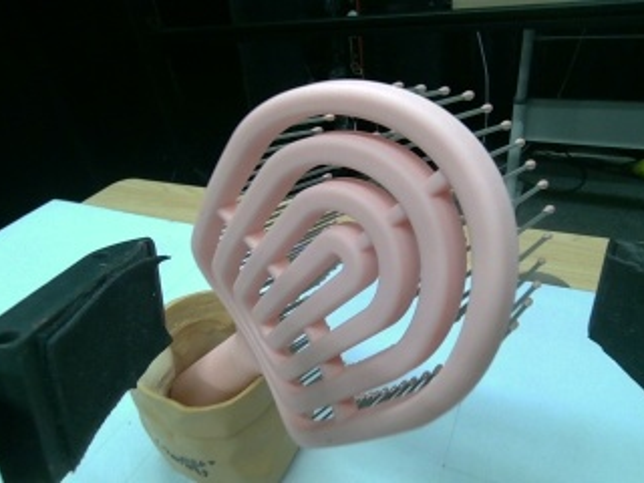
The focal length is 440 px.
Question: Which one's further back, pixel (103, 399) or pixel (618, 216)?
Answer: Pixel (618, 216).

Question: Find the depth of pixel (81, 27).
Answer: About 1.22 metres.

Question: Which is closer: pixel (27, 99), pixel (302, 57)?
Answer: Pixel (27, 99).

Question: Please report the distance between the lens and pixel (343, 25).
Answer: About 1.00 metres.

Question: 1 metre — is pixel (316, 61) closer than that to the camera?
Answer: No.

